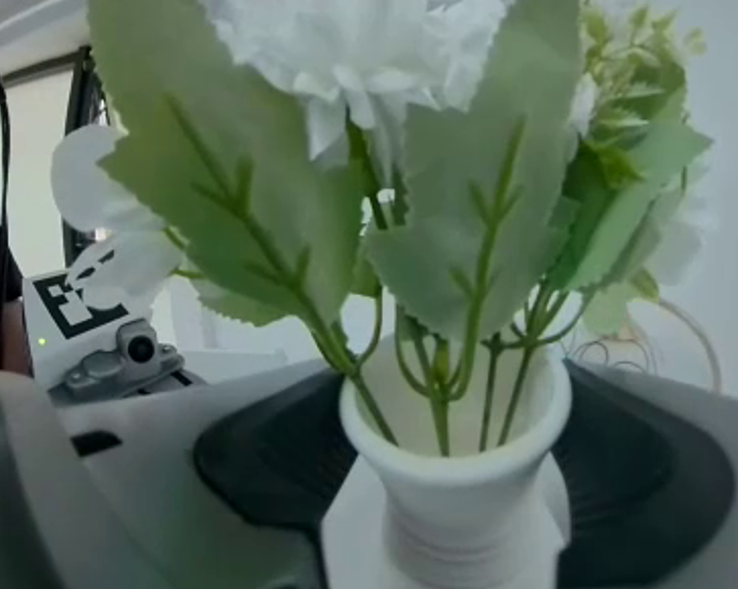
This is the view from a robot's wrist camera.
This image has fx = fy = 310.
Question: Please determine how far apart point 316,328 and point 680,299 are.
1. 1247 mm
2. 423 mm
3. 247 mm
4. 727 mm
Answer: 2

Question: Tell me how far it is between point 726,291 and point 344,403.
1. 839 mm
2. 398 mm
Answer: 2

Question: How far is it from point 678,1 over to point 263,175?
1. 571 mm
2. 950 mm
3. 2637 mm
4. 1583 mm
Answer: 1

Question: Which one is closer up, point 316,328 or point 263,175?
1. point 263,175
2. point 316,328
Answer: 1

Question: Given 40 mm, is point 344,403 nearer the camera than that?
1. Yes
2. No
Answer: 2

